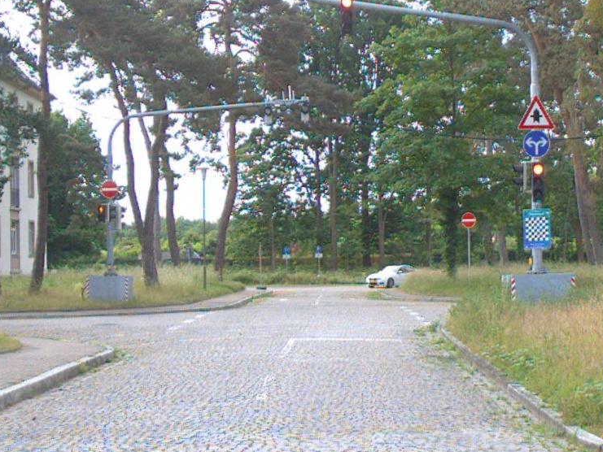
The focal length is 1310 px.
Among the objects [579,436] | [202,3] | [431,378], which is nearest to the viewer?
[579,436]

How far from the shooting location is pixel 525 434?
38.6 ft

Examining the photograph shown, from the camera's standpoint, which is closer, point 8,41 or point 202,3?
point 8,41

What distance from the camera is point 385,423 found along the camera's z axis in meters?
12.5

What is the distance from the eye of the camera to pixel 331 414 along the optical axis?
1327cm

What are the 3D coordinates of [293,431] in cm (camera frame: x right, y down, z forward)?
(-7, 177, 1186)

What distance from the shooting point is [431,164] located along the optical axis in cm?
5700

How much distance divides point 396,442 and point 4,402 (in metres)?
6.21

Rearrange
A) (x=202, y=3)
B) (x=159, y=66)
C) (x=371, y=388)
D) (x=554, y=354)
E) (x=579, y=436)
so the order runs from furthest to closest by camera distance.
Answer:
(x=202, y=3) > (x=159, y=66) > (x=371, y=388) > (x=554, y=354) > (x=579, y=436)

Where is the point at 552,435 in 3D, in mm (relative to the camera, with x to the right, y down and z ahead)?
(2308, 1837, 11922)

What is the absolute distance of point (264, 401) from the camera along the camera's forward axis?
1445cm

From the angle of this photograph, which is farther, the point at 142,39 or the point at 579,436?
the point at 142,39

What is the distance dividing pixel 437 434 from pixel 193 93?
3981cm

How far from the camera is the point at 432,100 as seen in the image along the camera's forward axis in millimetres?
59774

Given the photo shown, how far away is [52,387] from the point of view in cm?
1788

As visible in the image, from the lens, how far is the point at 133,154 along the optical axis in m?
53.9

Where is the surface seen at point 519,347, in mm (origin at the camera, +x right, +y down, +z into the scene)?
(3125, 1662, 18676)

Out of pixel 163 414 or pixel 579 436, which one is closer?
pixel 579 436

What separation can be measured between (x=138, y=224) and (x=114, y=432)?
41.4 m

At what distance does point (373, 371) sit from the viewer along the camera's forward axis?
1814cm

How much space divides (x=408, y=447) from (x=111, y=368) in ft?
36.3

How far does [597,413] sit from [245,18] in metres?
60.2

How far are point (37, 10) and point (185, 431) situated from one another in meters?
42.9
